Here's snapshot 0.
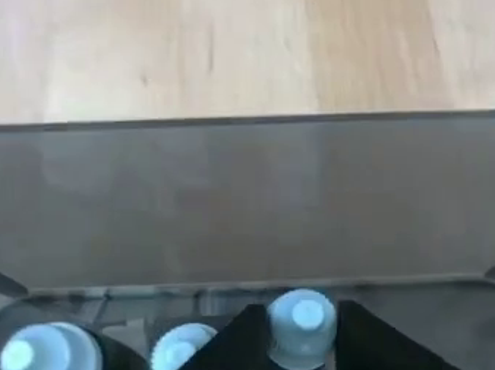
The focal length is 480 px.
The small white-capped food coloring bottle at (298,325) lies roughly 0.5 inches from the fingertips.
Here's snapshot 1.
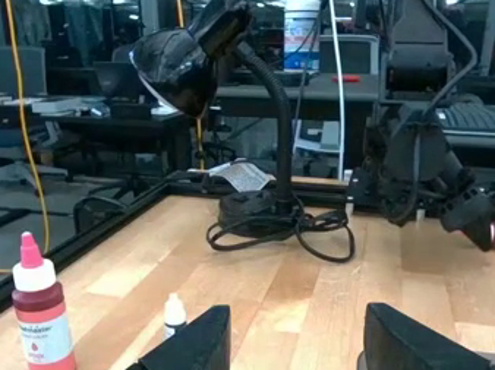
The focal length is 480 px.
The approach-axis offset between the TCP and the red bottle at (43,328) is 8.2 inches.
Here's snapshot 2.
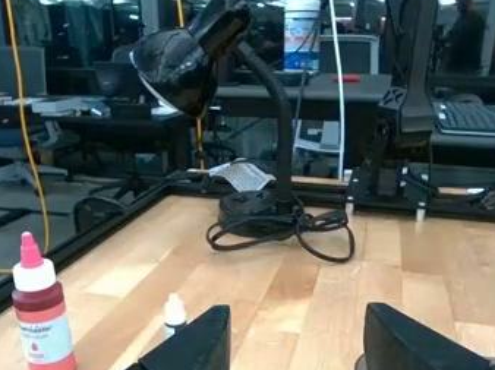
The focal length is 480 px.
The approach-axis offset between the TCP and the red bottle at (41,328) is 8.2 inches.
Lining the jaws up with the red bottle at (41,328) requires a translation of 6.7 inches to the left and 4.7 inches down.
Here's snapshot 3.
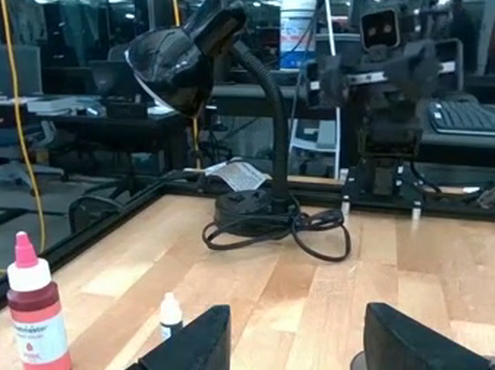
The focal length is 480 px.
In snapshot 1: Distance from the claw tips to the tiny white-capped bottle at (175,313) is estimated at 12.2 inches.
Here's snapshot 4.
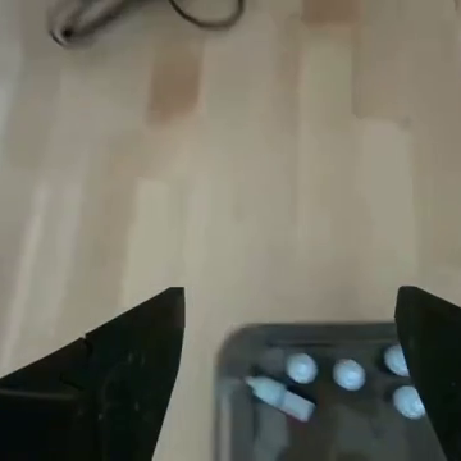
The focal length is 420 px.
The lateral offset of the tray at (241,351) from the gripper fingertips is 0.9 inches to the left.
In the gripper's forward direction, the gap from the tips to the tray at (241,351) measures 6.7 inches.
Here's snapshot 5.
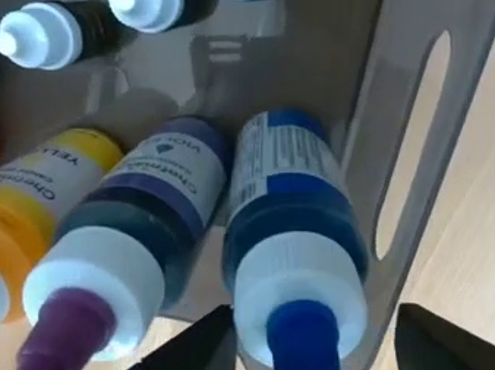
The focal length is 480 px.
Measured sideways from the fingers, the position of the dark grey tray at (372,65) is 1.2 inches to the right.
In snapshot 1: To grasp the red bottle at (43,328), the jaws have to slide left.
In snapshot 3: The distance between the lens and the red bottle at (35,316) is 13.5 inches.
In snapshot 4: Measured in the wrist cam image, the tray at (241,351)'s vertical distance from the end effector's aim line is 5.3 inches down.
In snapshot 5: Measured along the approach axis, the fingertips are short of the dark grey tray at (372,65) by 3.2 inches.
